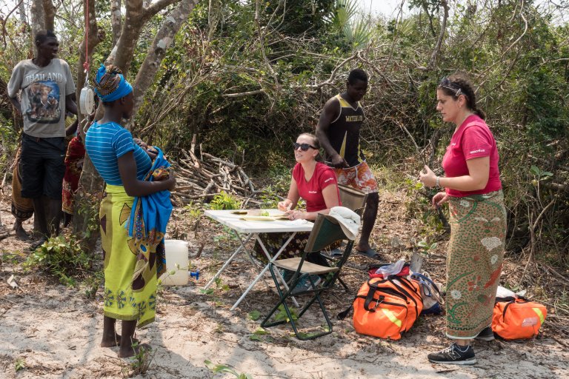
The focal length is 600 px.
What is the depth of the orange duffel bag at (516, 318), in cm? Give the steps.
Endpoints: (492, 318), (546, 318)
Real size ~ 37.1 cm
Apparent size = 546 - 492 = 54 px
Distance from the camera = focal length * real size / apparent size = 600 * 37.1 / 54 = 412.2 cm
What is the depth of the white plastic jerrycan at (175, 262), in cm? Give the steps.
Endpoints: (178, 240), (174, 286)
Real size ~ 38.5 cm
Apparent size = sqrt((178 - 174)**2 + (286 - 240)**2) = 46 px
Distance from the camera = focal length * real size / apparent size = 600 * 38.5 / 46 = 502.2 cm
